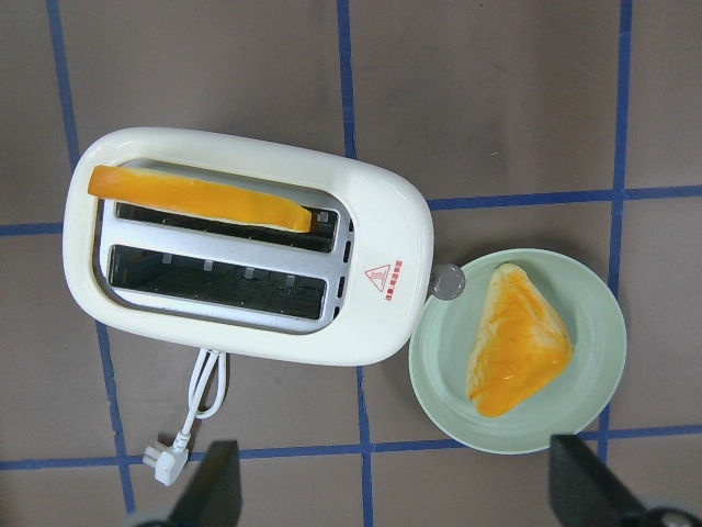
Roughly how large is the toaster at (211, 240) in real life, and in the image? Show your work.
Physical span ≈ 21.8 cm
Edge pixels: (65, 216), (427, 277)
Span in pixels = √((427 - 65)² + (277 - 216)²) = 367 px
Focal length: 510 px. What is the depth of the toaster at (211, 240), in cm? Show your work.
Distance from the camera = focal length × physical span / span in pixels = 510 × 21.8 / 367 = 30.3 cm
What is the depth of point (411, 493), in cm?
52.2
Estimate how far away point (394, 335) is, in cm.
31.1
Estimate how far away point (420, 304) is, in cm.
31.2
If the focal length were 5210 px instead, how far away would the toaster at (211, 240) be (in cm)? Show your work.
Distance from the camera = focal length × physical span / span in pixels = 5210 × 21.8 / 367 = 309.5 cm
